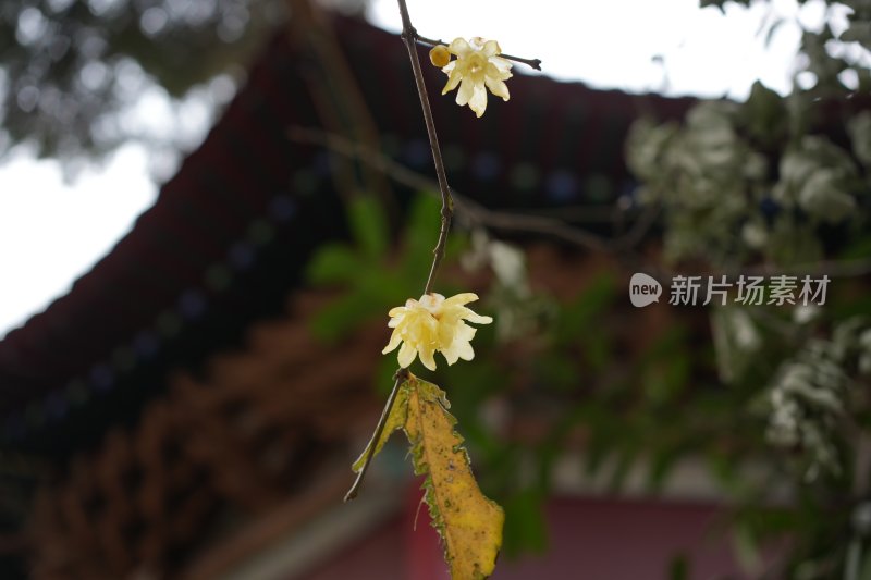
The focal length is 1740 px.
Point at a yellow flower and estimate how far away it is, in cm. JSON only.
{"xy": [433, 329], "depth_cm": 41.8}
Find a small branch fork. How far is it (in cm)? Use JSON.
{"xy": [377, 434], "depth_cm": 41.3}
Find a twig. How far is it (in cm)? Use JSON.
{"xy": [459, 200], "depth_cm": 66.9}
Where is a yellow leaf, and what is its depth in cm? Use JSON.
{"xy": [452, 483], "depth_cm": 43.8}
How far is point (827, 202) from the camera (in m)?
0.571
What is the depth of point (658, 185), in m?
0.702
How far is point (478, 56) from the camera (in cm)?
42.8
